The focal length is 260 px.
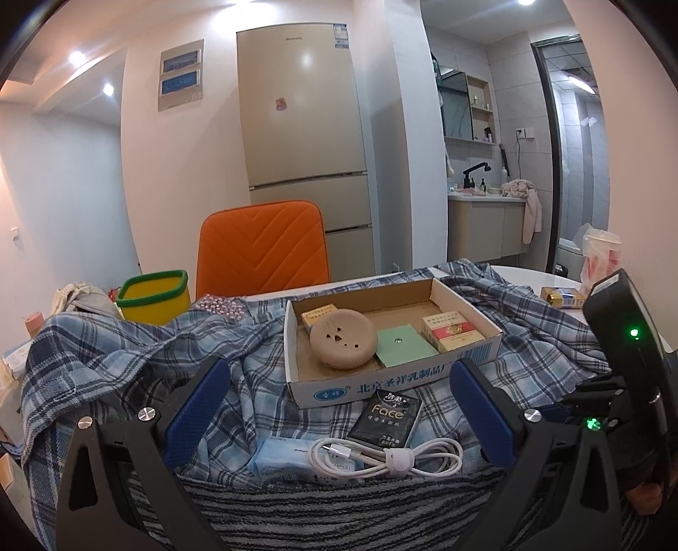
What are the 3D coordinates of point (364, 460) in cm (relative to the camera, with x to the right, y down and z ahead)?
(1.9, 12.5, 15.3)

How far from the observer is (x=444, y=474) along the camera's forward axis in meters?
0.135

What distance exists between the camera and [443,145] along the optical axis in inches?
47.29

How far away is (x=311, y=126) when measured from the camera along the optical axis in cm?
97.2

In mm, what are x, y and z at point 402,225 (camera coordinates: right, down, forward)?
(369, -327, 1420)

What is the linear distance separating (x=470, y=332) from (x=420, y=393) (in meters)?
0.105

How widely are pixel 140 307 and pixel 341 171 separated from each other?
97.1 cm

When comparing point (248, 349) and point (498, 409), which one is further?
point (248, 349)

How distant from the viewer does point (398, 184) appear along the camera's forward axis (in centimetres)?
136.9

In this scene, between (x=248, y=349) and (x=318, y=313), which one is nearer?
(x=248, y=349)

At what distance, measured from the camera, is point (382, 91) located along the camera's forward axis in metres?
1.218

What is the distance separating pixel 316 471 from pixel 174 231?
5.631 feet

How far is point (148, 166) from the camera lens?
48.37 inches

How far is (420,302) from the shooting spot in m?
0.428

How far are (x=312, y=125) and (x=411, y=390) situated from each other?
108.7cm

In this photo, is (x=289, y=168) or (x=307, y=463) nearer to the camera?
(x=307, y=463)

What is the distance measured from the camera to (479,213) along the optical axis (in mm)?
1373
